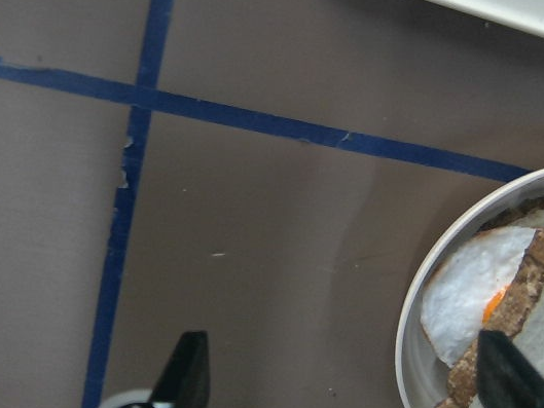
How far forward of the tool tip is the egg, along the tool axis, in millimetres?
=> 68 millimetres
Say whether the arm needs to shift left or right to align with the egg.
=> right
